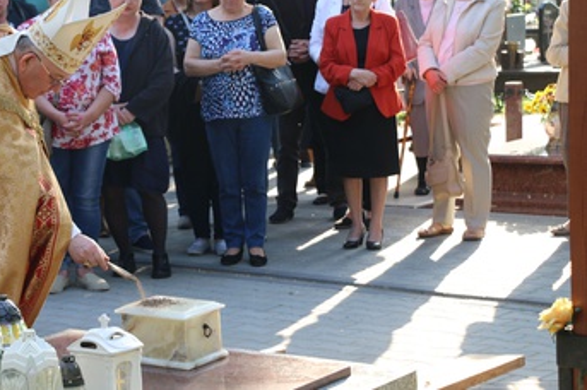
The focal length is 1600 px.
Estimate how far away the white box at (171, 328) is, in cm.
541.4
